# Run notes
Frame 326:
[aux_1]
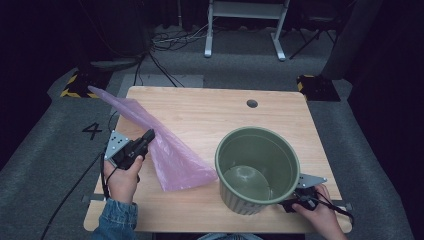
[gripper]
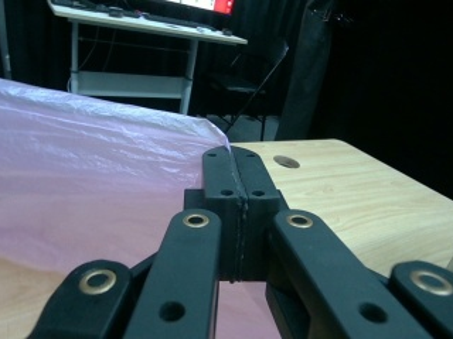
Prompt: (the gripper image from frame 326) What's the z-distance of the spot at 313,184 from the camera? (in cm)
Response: around 52cm

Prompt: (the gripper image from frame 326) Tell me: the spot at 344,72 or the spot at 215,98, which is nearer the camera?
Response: the spot at 344,72

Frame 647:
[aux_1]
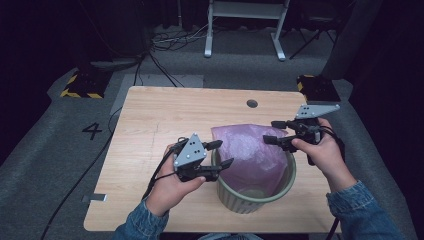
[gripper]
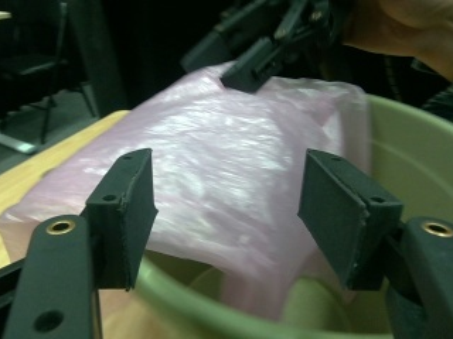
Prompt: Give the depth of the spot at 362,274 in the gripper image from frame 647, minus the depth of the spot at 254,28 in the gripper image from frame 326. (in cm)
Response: -242cm

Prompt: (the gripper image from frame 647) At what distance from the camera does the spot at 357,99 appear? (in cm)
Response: around 21cm

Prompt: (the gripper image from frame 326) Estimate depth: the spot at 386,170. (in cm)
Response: around 65cm

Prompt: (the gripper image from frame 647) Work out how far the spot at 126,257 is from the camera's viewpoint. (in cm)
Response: around 8cm

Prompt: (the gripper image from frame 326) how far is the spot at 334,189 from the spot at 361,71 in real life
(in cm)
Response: around 111cm

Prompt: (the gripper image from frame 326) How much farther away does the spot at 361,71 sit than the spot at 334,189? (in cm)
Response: around 91cm

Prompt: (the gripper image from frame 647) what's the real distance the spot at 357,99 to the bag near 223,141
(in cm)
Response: around 10cm

